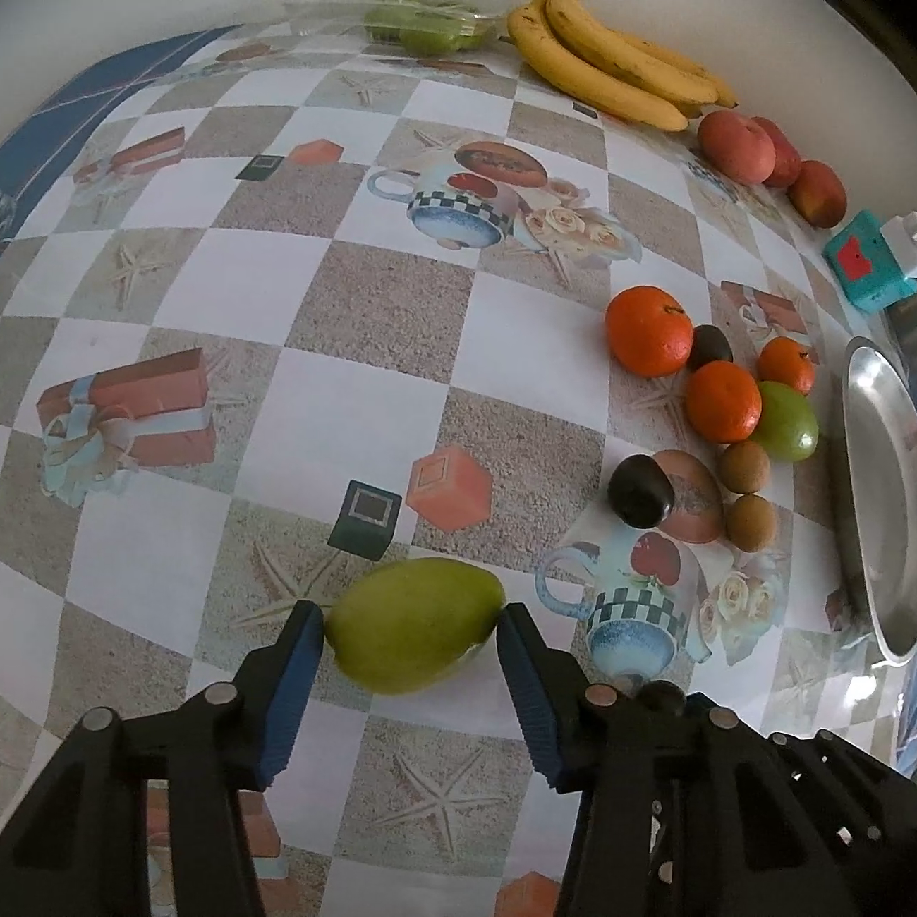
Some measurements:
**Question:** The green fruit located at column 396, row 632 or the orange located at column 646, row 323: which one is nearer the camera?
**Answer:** The green fruit.

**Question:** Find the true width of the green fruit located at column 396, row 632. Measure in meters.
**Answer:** 0.049 m.

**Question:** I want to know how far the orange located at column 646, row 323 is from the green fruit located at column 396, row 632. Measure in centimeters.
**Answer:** 14.8 cm.

